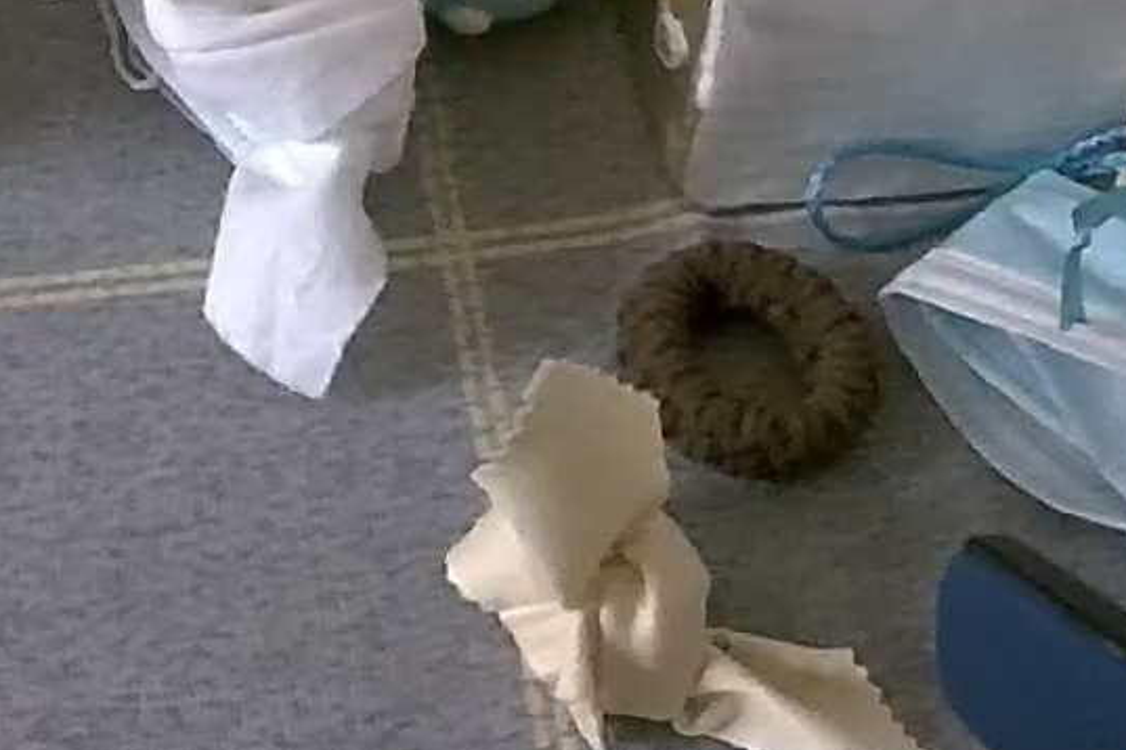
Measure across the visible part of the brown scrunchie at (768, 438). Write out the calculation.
True span ~ 4.7 cm
Edge pixels: (653, 266), (841, 454)
Apparent span = sqrt((841 - 653)**2 + (454 - 266)**2) = 266 px
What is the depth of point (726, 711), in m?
0.224
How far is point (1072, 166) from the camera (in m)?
0.291
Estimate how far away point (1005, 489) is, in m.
0.256
